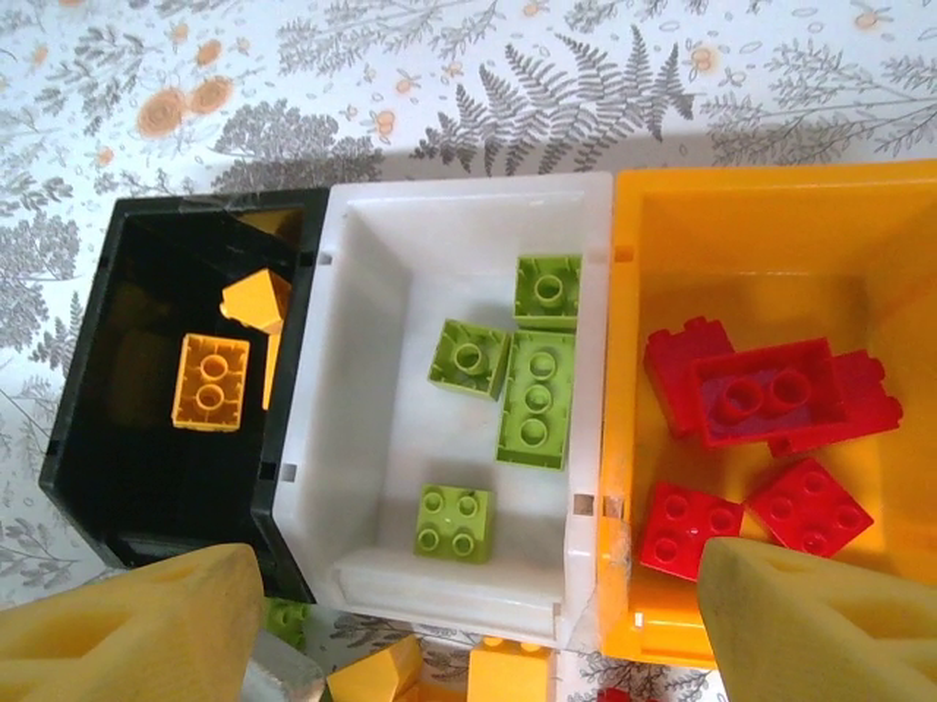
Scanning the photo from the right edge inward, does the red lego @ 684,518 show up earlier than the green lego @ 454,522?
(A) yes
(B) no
A
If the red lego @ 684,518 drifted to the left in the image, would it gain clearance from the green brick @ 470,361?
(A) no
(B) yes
A
